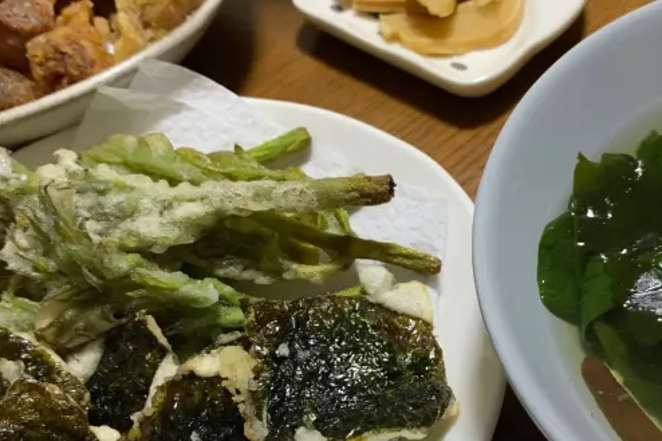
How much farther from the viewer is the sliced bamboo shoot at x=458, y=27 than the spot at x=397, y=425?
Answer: 11.8cm
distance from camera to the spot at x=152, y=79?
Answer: 36.6cm
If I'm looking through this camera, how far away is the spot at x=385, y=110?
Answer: 40.2cm
